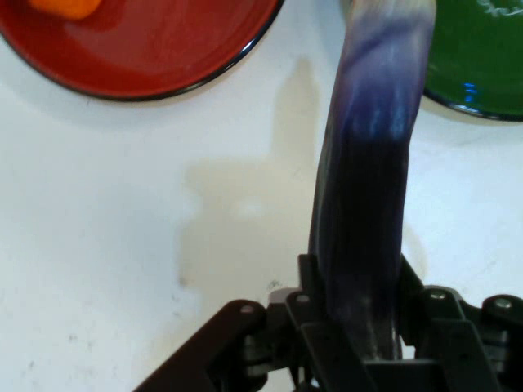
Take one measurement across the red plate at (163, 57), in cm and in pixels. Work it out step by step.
Actual size ≈ 17.5 cm
Edges: (13, 50), (250, 50)
Apparent size = 250 - 13 = 237 px
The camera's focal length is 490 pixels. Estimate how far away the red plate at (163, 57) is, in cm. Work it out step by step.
Distance from the camera = focal length × actual size / apparent size = 490 × 17.5 / 237 = 36.2 cm
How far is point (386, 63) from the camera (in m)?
0.160
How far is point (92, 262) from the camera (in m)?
0.390
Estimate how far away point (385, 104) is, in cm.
15.9
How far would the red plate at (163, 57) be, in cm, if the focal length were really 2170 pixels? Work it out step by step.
Distance from the camera = focal length × actual size / apparent size = 2170 × 17.5 / 237 = 160.2 cm
